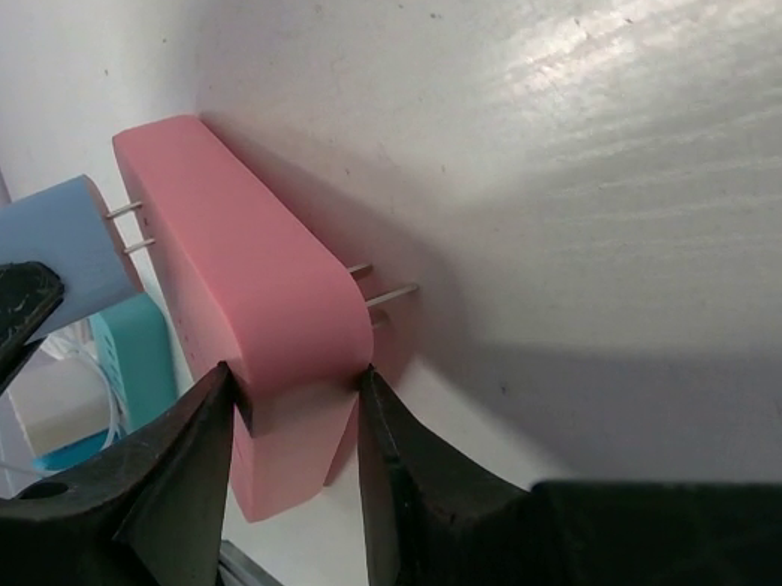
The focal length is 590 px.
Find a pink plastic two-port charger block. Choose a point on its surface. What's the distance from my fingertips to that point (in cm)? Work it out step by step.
Where the fingertips would meet: pixel (296, 385), depth ≈ 14.9 cm
Pink plastic two-port charger block: pixel (260, 299), depth ≈ 12.6 cm
Forward = object depth - fingertip depth = 12.6 - 14.9 = -2.3 cm
Right of the fingertips ≈ -0.7 cm
Down from the fingertips ≈ -2.1 cm
Total distance = √(forward² + right² + down²) = √((-2.3)² + (-0.7)² + (-2.1)²) = 3.2 cm
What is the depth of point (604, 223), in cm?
10.0
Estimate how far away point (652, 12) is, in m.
0.083
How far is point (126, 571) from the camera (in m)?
0.067
